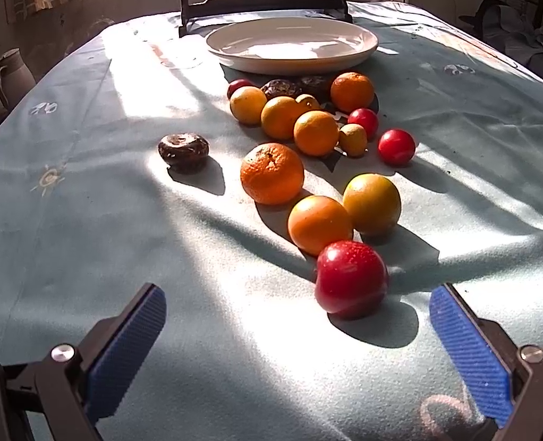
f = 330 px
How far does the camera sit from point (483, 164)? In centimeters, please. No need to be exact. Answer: 25
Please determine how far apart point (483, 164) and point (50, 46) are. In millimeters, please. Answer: 1535
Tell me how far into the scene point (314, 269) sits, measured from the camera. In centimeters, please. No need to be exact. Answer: 19
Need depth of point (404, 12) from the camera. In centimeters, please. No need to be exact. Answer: 65
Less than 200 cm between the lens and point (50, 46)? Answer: yes
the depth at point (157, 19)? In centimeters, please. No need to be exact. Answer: 68
